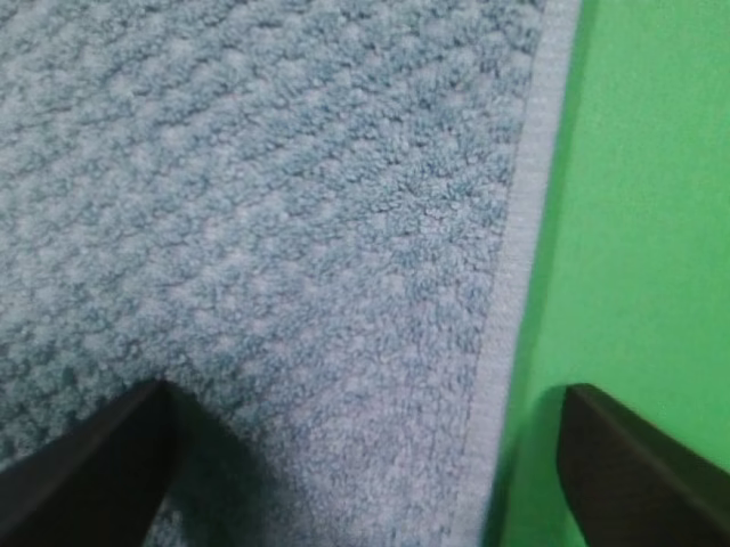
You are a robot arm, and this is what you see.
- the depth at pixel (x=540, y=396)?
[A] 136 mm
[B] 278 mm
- A
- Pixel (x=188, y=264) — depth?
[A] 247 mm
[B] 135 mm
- B
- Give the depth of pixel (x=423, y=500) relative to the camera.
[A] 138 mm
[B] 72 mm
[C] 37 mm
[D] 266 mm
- A
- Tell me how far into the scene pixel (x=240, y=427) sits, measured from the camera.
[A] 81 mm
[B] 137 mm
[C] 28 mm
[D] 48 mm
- B
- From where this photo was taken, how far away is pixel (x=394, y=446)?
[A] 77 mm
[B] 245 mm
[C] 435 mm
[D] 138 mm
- D
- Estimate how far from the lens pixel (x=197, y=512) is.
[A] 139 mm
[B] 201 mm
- A
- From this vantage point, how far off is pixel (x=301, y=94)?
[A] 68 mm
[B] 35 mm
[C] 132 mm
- C
